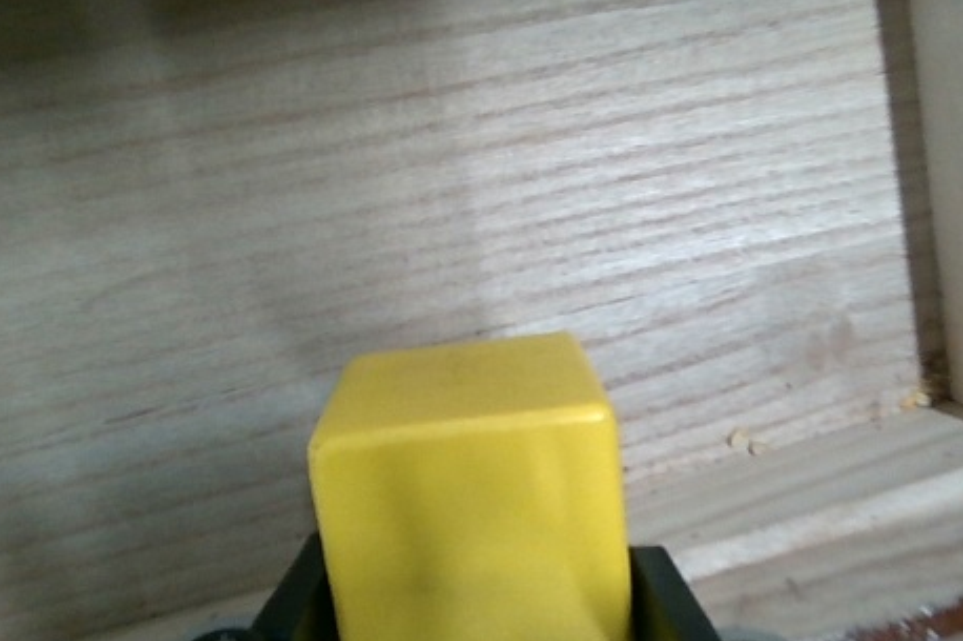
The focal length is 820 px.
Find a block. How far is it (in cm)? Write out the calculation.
Position in the image: (469, 515)
Edge pixels: (323, 540), (624, 493)
Size in the image = sqrt((624 - 323)^2 + (540 - 493)^2) = 305 px
Actual size ≈ 4.8 cm
Depth = focal length * actual size / size in the image = 820 * 4.8 / 305 = 12.9 cm
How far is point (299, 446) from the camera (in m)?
0.207
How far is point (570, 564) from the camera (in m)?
0.129
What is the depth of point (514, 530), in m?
0.127
